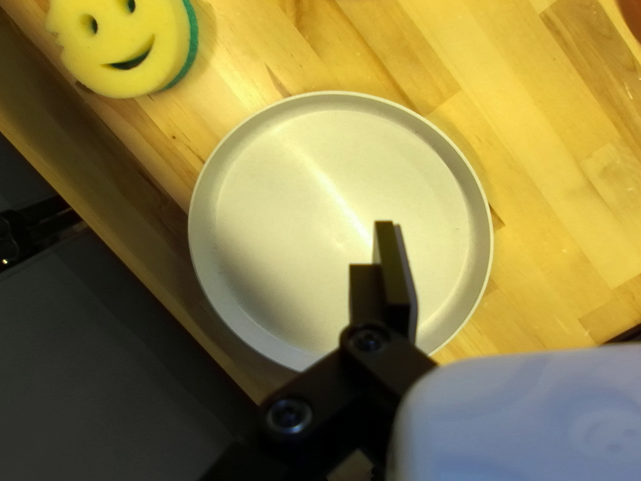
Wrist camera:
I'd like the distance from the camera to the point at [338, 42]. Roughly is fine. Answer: That's 39 centimetres.
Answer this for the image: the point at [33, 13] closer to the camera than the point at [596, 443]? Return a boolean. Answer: false
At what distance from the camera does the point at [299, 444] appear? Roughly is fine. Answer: 9 centimetres, roughly.
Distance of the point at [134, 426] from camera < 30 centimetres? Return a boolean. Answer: false
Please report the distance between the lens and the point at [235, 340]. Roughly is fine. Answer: Looks like 50 centimetres.
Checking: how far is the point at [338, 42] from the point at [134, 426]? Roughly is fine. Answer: That's roughly 41 centimetres.
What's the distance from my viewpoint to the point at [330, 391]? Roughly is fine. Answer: Around 10 centimetres.
